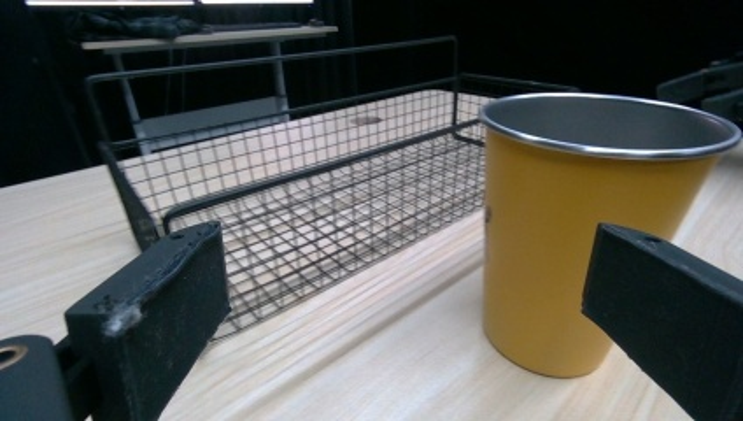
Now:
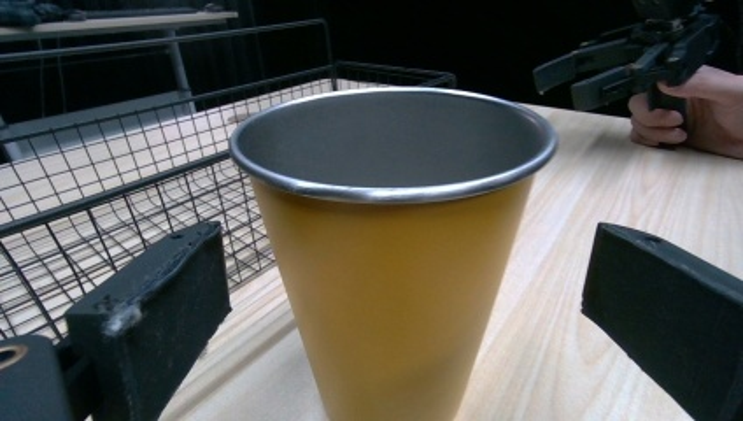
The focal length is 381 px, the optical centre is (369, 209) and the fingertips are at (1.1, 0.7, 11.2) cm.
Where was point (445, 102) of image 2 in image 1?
[622, 107]
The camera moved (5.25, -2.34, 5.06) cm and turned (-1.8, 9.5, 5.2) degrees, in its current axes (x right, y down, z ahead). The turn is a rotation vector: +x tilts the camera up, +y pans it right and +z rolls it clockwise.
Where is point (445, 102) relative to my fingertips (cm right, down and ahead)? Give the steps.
Same point in image 1: (622, 107)
Lens distortion: small
Corrected for the turn = (622, 107) rotated by (1.8, -9.5, -5.2) degrees = (532, 85)
Parallax in x = 532 - 445 = 87 px
Pixels from centre = 532 - 369 = 163 px
Depth = (focal length * move right - pixels from centre * move ahead) / parallax = (381 * 5.25 - 163 * 5.06) / 87 = (2000.25 - 824.78) / 87 = 1175.47 / 87 = 13.5 cm
Right of the camera = (x - centre x) * depth / focal length = (445 - 369) * 13.5 / 381 = 2.7 cm
Down from the camera = (y - centre y) * depth / focal length = (102 - 209) * 13.5 / 381 = -3.8 cm
Offset = (right, down, depth) - fingertips = (2.7, -3.8, 13.5) - (1.1, 0.7, 11.2) = (1.6, -4.5, 2.3) cm
Is that point where the fingertips would close? no
